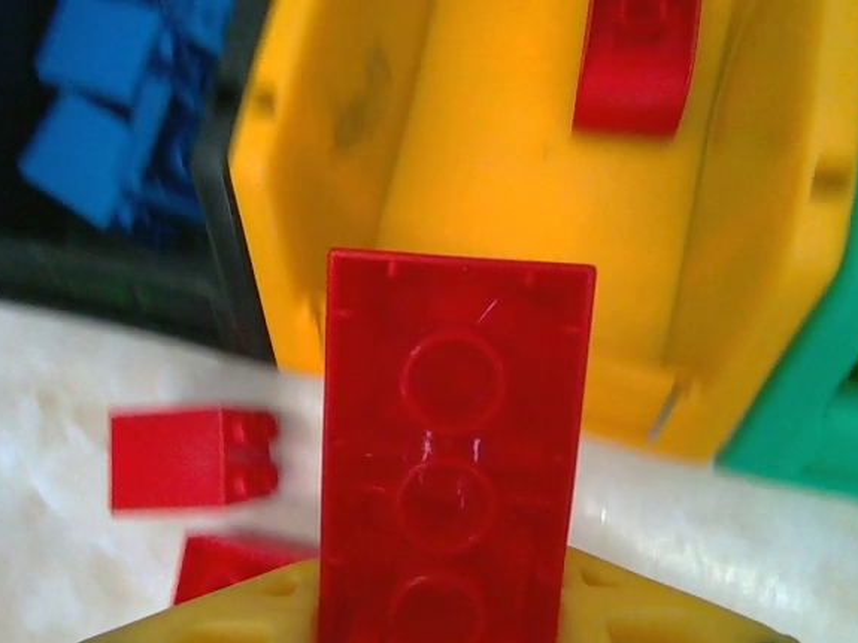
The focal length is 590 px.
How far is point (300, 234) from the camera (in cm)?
14.6
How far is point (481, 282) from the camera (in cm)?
6.9
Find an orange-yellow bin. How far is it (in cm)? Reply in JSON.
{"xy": [406, 123], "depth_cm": 20.2}
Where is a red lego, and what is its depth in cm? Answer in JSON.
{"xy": [455, 366], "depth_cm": 7.1}
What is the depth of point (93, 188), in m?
0.185
